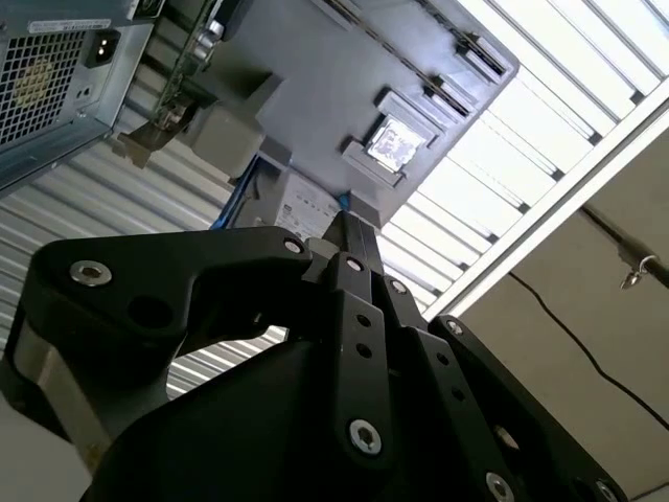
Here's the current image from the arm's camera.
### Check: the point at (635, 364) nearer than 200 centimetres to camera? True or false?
true

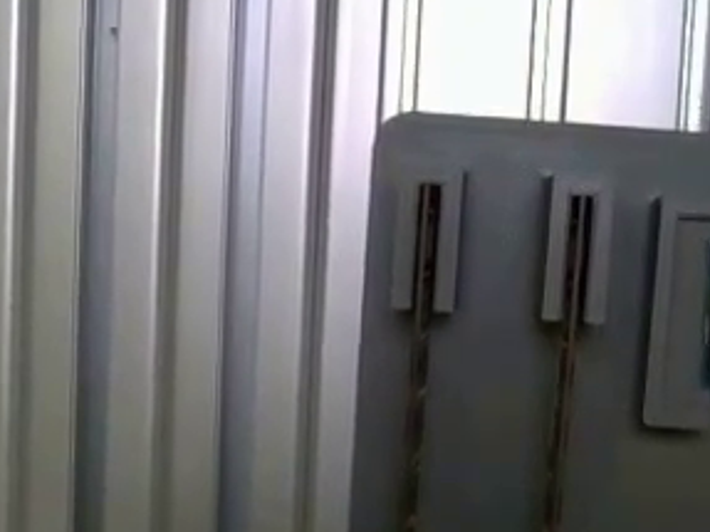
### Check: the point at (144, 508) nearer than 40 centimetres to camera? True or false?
true

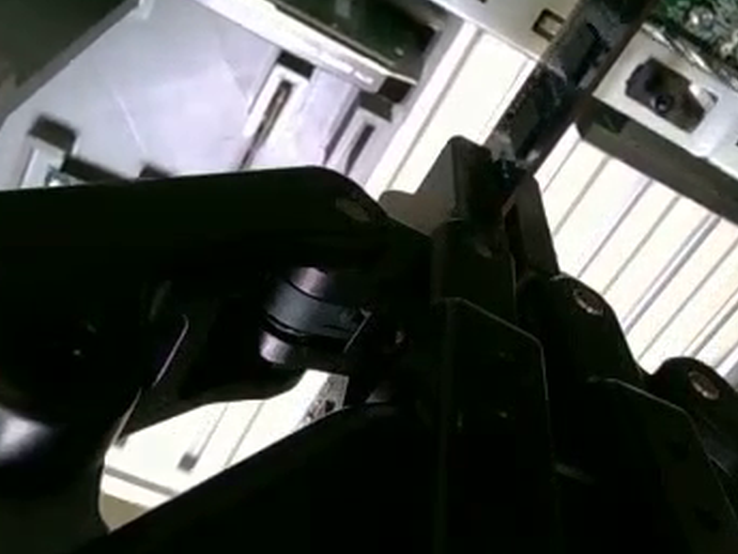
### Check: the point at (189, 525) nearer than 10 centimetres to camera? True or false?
true

